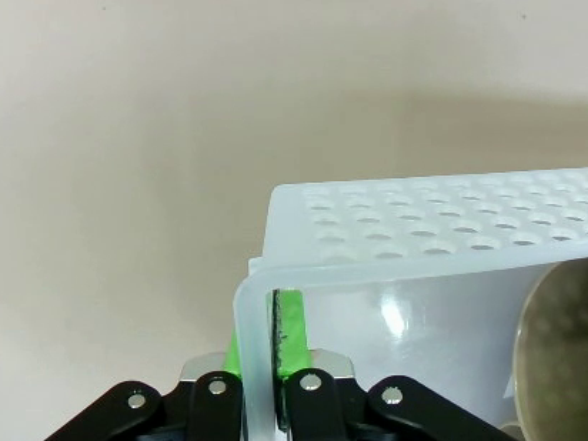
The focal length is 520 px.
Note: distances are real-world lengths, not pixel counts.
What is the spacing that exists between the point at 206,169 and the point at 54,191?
89 millimetres

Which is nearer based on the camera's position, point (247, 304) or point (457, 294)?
point (247, 304)

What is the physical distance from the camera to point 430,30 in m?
0.199

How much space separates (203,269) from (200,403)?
0.163 m

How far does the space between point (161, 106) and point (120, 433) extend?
0.169m

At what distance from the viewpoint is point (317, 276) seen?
10.9 cm

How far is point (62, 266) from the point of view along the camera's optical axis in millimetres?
275

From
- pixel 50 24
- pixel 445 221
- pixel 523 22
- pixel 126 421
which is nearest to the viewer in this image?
pixel 126 421

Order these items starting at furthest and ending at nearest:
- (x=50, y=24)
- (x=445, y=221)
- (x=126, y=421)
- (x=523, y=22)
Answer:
(x=50, y=24) > (x=523, y=22) > (x=445, y=221) > (x=126, y=421)

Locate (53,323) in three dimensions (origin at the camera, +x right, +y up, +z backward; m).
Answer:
(-0.149, -0.066, -0.295)

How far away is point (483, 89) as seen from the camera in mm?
206

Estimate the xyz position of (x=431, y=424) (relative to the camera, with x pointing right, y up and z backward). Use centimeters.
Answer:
(2.7, -4.0, -9.4)

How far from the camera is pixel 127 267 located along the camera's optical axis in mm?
268

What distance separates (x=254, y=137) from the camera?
229 mm

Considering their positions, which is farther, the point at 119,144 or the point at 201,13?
the point at 119,144

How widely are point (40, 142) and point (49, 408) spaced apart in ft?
0.679

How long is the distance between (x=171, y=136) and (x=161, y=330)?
0.373 ft

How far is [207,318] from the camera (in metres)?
0.274

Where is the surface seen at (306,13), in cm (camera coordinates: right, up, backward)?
(0.6, 8.6, -20.3)

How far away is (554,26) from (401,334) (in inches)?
6.02

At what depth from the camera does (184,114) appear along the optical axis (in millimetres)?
229

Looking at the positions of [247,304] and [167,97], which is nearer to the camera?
[247,304]

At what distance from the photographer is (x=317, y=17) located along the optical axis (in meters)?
0.204
